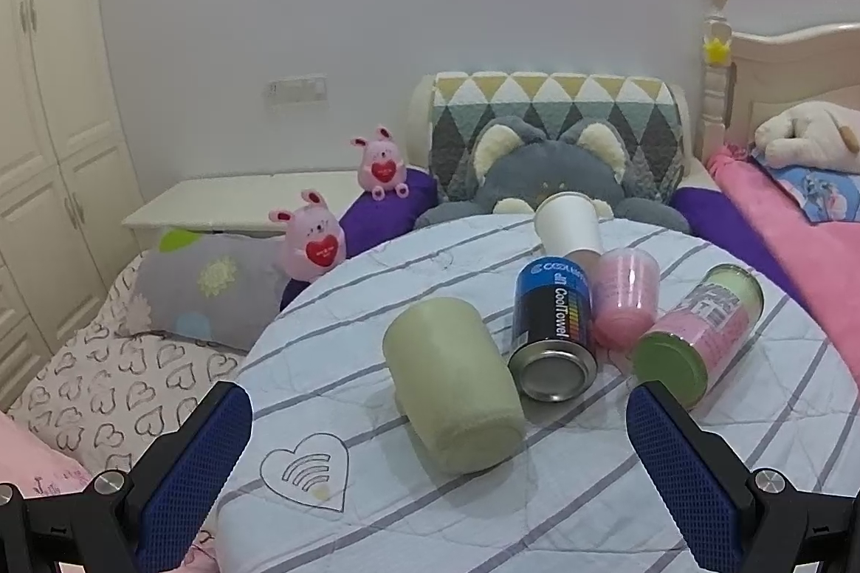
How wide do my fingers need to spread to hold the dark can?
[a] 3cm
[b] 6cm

b

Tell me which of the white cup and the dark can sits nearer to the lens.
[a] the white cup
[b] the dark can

b

